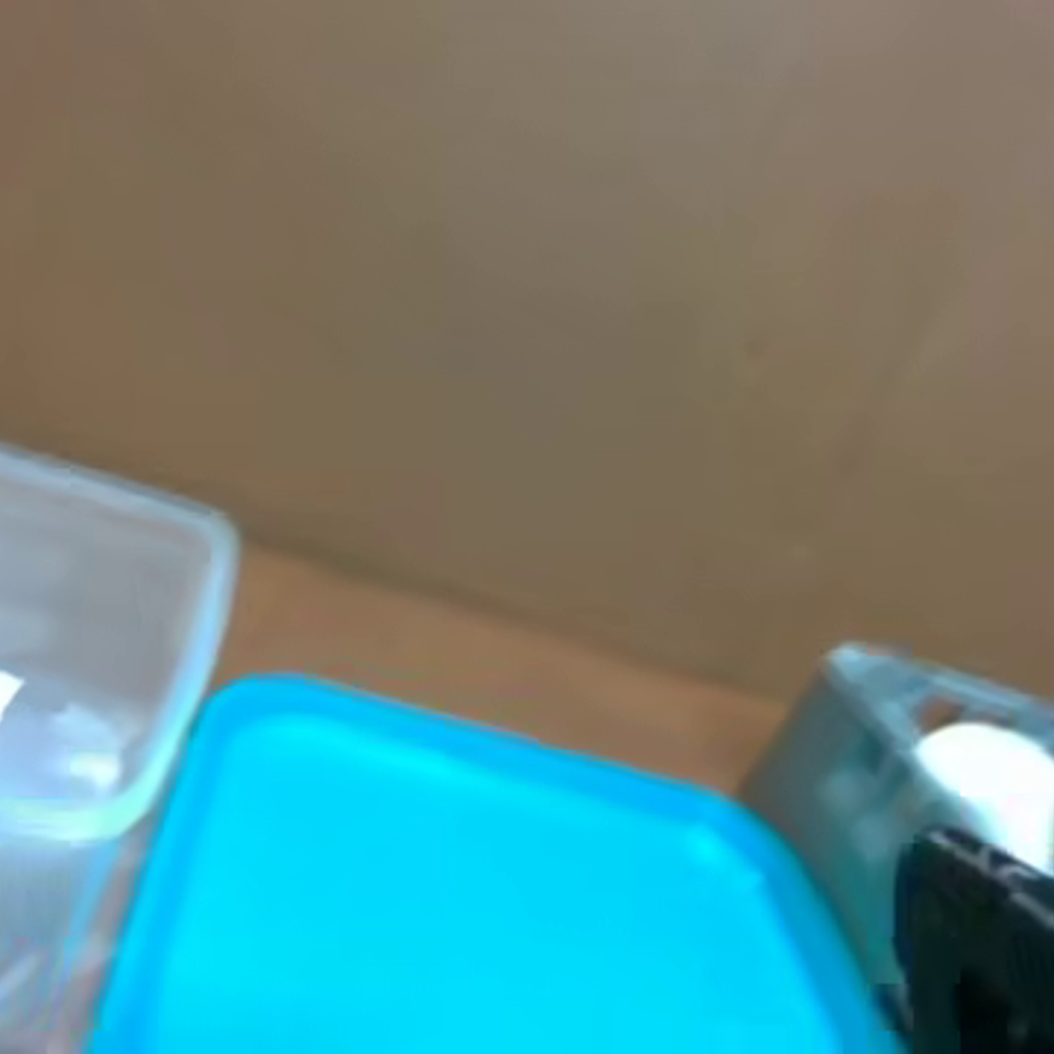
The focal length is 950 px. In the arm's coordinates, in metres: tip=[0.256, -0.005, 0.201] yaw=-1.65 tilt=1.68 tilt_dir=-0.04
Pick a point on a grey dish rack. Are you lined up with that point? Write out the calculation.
Grey dish rack: at (838, 789)
Spot straight below the gripper: below the image
Gap right in the image: about 0.265 m
Gap up in the image: about 0.333 m
Image right, in the arm's axes = (cos(yaw), sin(yaw)) = (cos(-1.65), sin(-1.65)) = (-0.079, -0.997)
Image up, in the arm's axes = (-sin(yaw), cos(yaw)) = (0.997, -0.079)
Move = gap right * image right + gap up * image up = 0.265 * (-0.079, -0.997) + 0.333 * (0.997, -0.079) = (0.311, -0.291) m
Goal = tip + move = (0.256, -0.005) + (0.311, -0.291) = (0.567, -0.296) m
Distance to move = sqrt(0.311^2 + (-0.291)^2) = 0.426 m
Lined up (within 0.02 m)? 0.426 >= 0.02, so no
